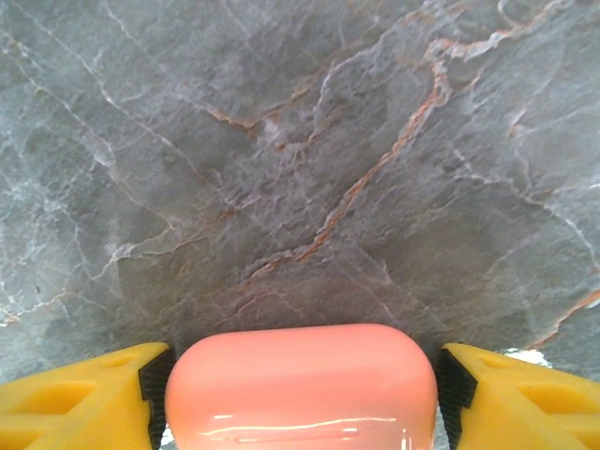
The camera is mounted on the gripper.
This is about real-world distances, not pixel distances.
Question: What distance separates the spot at [196, 199] from the spot at [463, 289]?
Answer: 6 cm

Question: Find the distance between the spot at [297, 280] and the spot at [413, 233].
Answer: 3 cm

Question: Looking at this photo, what's the depth of the spot at [217, 18]?
Answer: 7 cm

Question: From the camera, how far is the spot at [11, 154]?
Answer: 8 cm

Question: distance from camera to the spot at [196, 199]?
Answer: 8 cm

